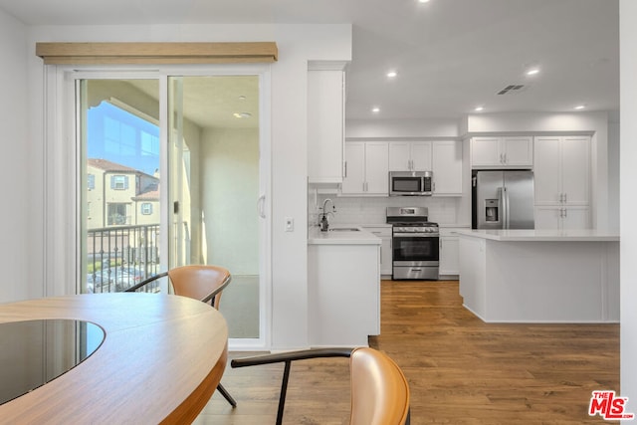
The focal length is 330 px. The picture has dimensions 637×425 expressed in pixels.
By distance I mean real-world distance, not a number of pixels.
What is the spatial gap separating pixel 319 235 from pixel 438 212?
11.8 feet

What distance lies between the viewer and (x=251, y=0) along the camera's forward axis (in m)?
2.37

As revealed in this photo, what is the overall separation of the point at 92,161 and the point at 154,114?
0.68 metres

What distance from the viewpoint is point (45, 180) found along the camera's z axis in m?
2.67

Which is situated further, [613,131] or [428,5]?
[613,131]

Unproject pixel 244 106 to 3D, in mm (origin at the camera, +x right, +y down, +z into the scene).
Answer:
(-616, -885, 2758)

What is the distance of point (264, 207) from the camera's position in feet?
8.86

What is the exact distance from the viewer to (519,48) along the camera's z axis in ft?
10.3

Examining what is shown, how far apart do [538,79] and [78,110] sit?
188 inches

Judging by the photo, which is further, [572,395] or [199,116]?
[199,116]

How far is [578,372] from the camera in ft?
7.57

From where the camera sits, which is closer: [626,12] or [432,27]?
[626,12]

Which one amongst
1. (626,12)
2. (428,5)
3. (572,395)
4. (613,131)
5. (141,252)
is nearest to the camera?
(626,12)

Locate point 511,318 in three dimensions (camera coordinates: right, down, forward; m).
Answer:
(1.93, 1.07, 3.33)

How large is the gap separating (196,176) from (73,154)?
1.04m

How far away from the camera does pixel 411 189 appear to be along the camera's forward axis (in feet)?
18.6

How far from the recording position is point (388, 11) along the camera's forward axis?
8.20 feet

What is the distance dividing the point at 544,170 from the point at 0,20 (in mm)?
6735

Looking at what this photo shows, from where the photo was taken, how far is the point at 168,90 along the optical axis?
2707mm

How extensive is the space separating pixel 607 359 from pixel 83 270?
4.24 metres

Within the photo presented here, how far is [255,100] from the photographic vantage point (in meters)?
2.73

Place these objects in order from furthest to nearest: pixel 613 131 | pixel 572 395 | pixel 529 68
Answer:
1. pixel 613 131
2. pixel 529 68
3. pixel 572 395

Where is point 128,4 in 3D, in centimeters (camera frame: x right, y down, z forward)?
(-138, -151, 241)
